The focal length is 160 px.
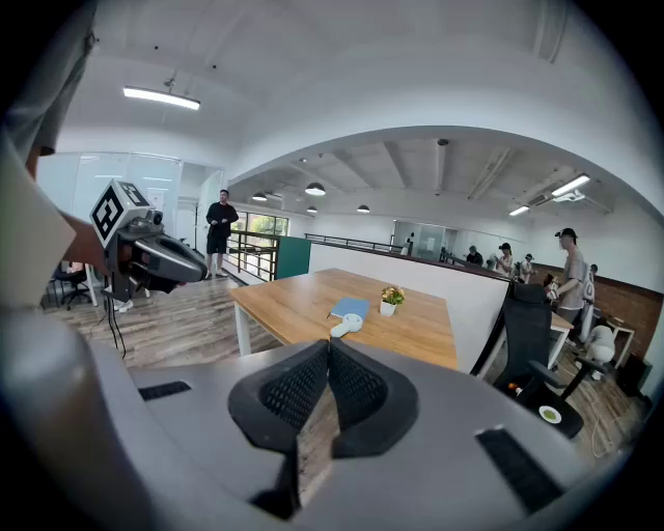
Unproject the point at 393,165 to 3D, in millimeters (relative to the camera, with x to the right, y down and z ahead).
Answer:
(1834, -2951, 4137)

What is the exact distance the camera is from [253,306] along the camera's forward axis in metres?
0.617

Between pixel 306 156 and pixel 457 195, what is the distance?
18.476 feet

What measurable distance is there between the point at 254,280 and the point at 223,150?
2.913 m

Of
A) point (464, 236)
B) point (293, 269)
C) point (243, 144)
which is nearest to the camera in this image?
point (293, 269)

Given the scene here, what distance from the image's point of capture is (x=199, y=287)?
87.10 inches

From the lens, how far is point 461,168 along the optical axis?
3248 millimetres

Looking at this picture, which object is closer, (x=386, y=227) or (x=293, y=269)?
(x=293, y=269)

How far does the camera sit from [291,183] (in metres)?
5.675

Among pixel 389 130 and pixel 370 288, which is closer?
pixel 370 288

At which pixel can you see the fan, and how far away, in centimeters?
[344, 326], 53.1 centimeters

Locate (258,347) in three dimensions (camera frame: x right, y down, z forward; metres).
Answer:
(-0.720, 0.829, 1.318)

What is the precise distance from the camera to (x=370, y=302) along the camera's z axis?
0.835 meters

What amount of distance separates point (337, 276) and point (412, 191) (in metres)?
5.917

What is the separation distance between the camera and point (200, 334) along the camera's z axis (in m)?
1.249

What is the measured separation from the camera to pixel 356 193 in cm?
635.1

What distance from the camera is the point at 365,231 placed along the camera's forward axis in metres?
6.364

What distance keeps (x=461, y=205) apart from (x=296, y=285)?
6.450 metres
